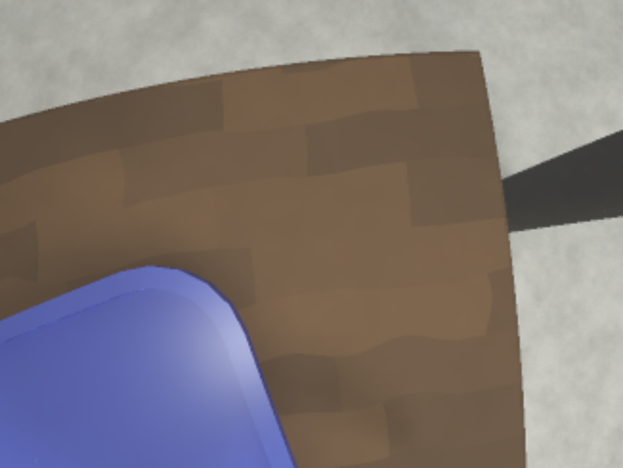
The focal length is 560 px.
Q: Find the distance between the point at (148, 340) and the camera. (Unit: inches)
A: 7.6 inches
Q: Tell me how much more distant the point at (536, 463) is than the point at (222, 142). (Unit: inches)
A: 27.7 inches
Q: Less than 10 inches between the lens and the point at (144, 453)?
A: yes
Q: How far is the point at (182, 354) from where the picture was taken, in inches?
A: 7.6 inches
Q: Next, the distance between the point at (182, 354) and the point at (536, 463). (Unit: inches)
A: 36.4 inches
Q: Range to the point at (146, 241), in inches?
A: 7.8 inches
